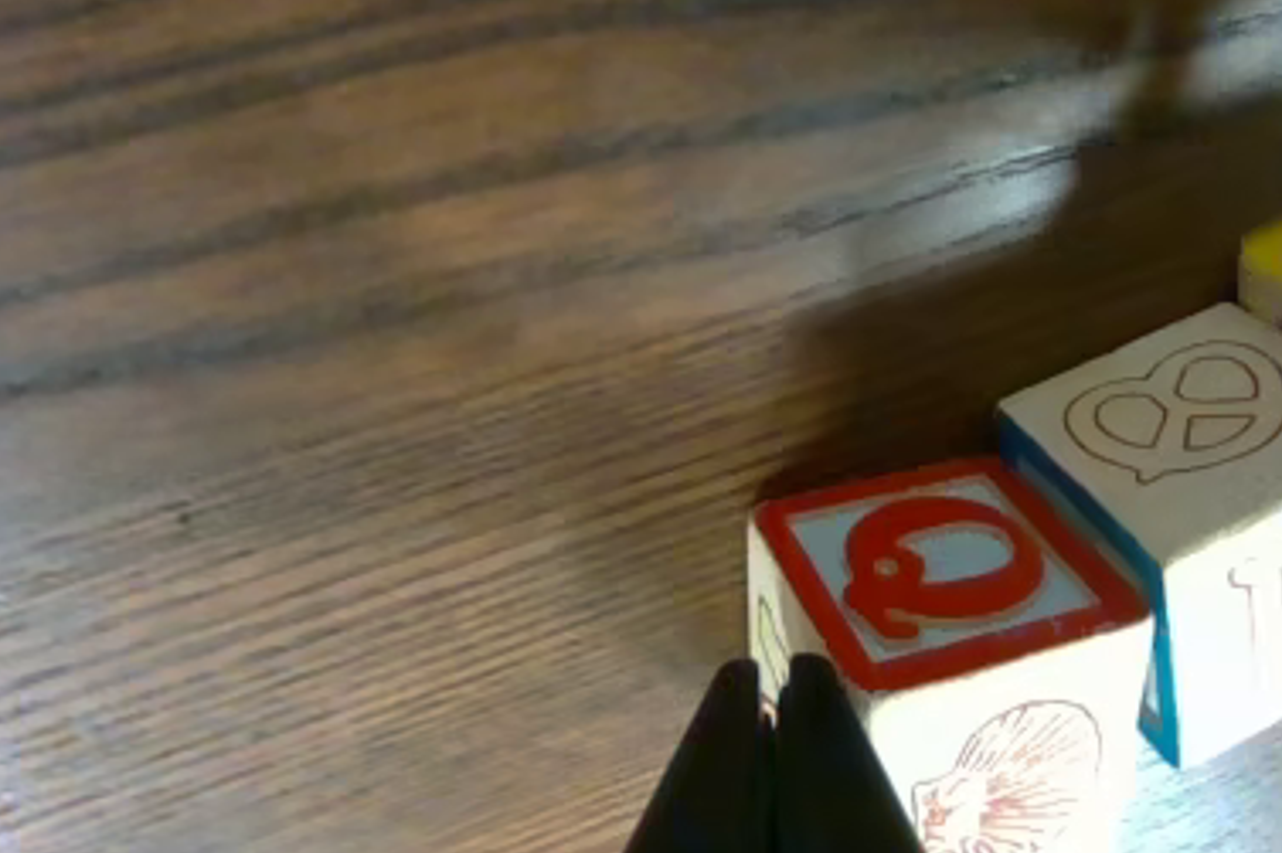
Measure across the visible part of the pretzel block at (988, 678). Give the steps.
True size ≈ 4.1 cm
Opposite edges: (815, 493), (1117, 816)
Size in pixels = √((1117 - 815)² + (816 - 493)²) = 442 px
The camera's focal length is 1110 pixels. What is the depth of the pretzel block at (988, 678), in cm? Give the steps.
Distance from the camera = focal length × true size / size in pixels = 1110 × 4.1 / 442 = 10.3 cm
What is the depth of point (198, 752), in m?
0.106
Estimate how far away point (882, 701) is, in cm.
9.0
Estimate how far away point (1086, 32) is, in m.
0.106
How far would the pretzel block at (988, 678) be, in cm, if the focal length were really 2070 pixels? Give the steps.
Distance from the camera = focal length × true size / size in pixels = 2070 × 4.1 / 442 = 19.2 cm
